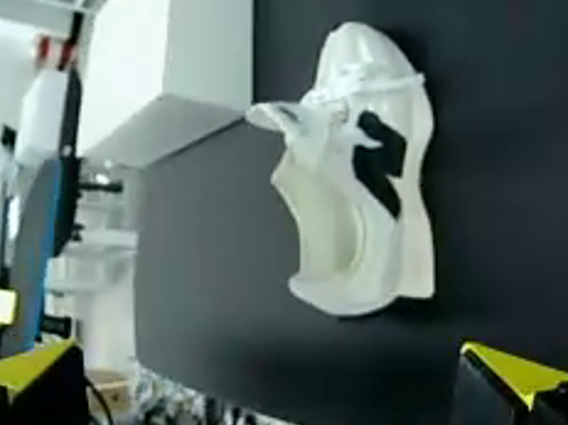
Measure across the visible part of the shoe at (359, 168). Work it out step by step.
Real span ≈ 13.9 cm
Edges: (277, 189), (425, 152)
Span in the image = √((425 − 277)² + (189 − 152)²) = 153 px
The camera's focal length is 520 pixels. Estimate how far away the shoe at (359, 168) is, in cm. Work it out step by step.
Distance = focal length × real span / span in the image = 520 × 13.9 / 153 = 47.2 cm
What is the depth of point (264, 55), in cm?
71.9
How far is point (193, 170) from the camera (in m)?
0.837
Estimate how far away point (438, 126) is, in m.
0.464
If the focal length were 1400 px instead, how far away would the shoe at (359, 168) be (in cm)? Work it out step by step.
Distance = focal length × real span / span in the image = 1400 × 13.9 / 153 = 127.2 cm
